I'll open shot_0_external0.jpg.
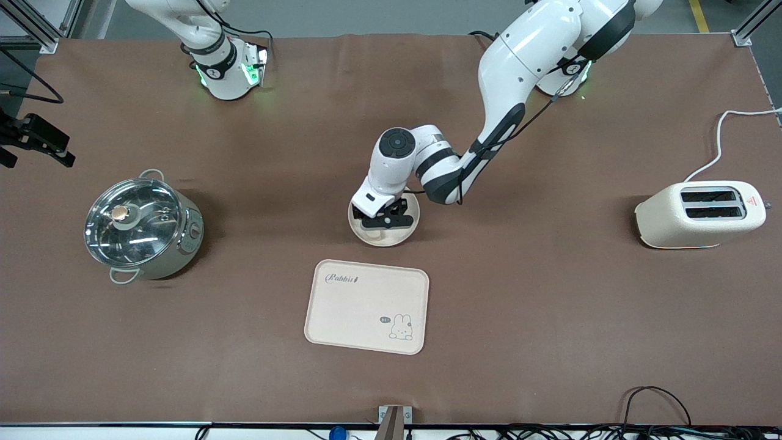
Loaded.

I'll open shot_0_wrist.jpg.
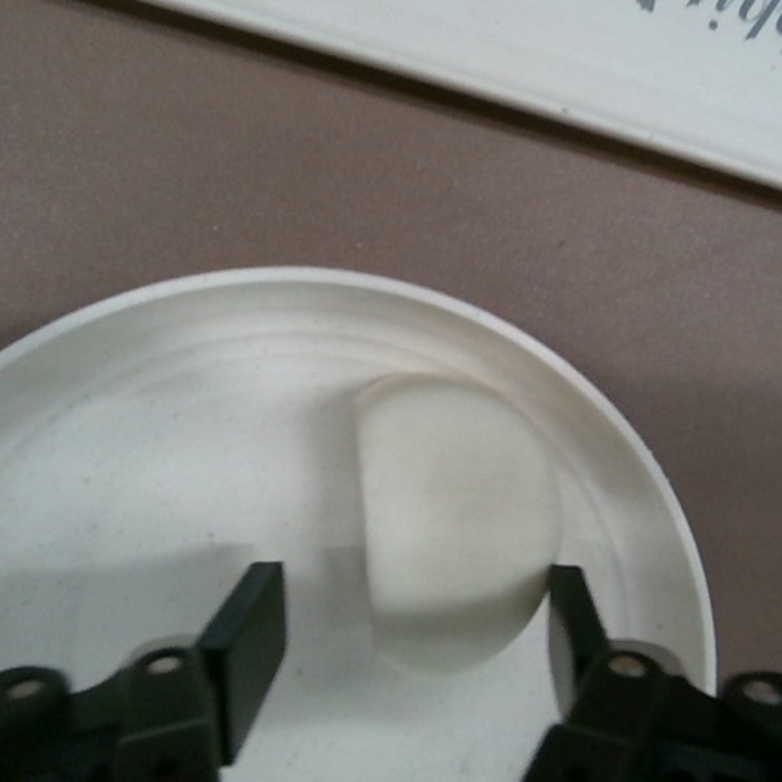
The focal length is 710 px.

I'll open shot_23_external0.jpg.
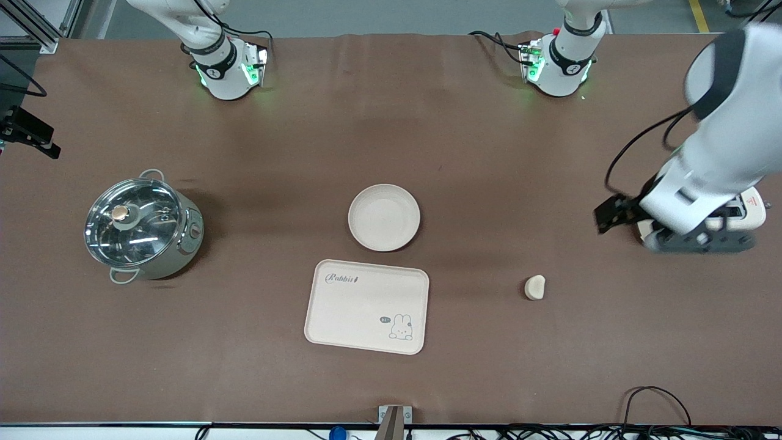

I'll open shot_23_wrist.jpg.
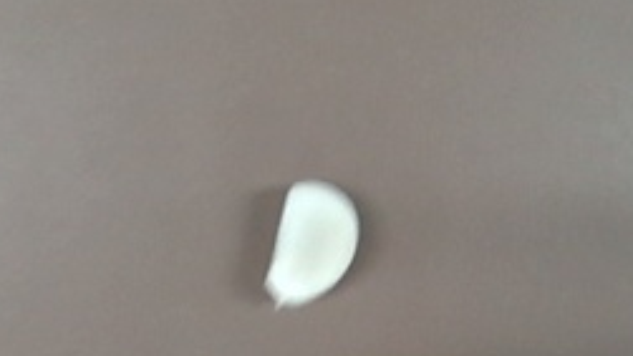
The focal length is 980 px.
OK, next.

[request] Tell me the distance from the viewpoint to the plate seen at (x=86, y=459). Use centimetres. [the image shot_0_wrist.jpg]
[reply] 16.1 centimeters.
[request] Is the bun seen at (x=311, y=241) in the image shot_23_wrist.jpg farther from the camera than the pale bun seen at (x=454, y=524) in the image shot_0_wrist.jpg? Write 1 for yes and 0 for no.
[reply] 1
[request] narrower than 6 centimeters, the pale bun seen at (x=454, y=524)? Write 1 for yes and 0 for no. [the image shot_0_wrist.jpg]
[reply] 1
